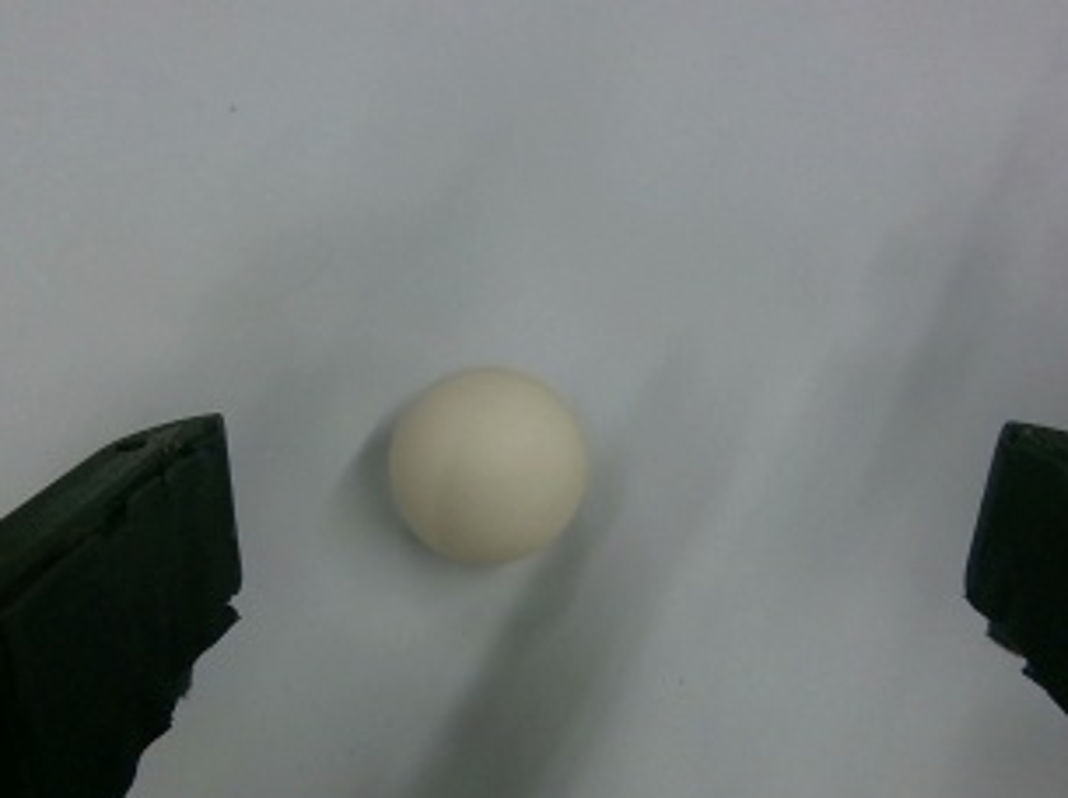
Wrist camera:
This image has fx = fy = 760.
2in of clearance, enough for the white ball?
yes
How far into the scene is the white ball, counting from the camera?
It's roughly 5.4in from the lens.
